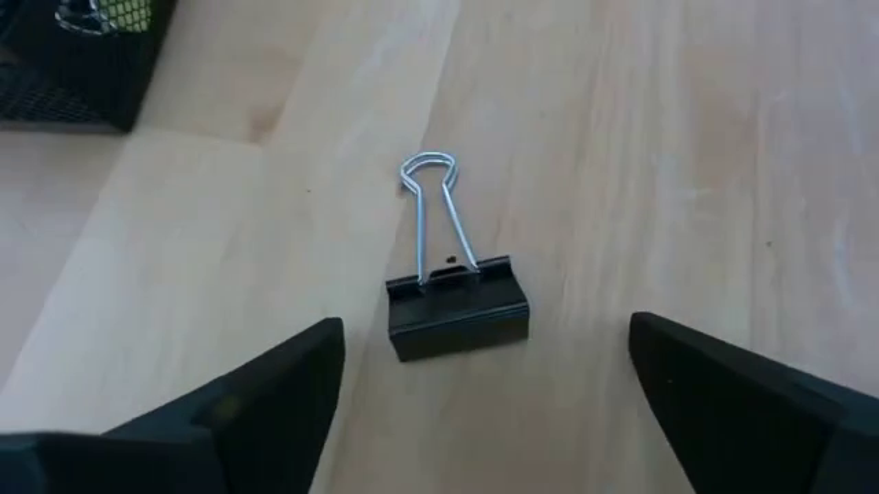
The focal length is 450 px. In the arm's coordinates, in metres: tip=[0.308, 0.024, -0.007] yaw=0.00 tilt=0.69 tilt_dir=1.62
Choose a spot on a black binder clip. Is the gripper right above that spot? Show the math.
Black binder clip: at (459, 309)
Where the gripper would land: (484, 329)
Gap right in the picture ~ -0.006 m
Gap up in the picture ~ 0.004 m
Picture right, in the arm's axes = (cos(yaw), sin(yaw)) = (cos(0.00), sin(0.00)) = (1.000, 0.000)
Picture up, in the arm's axes = (-sin(yaw), cos(yaw)) = (0.000, 1.000)
Move = gap right * picture right + gap up * picture up = -0.006 * (1.000, 0.000) + 0.004 * (0.000, 1.000) = (-0.006, 0.004) m
Goal = tip + move = (0.308, 0.024) + (-0.006, 0.004) = (0.302, 0.028) m
Distance to move = sqrt((-0.006)**2 + 0.004**2) = 0.007 m
Lined up (within 0.02 m)? 0.007 < 0.02, so yes
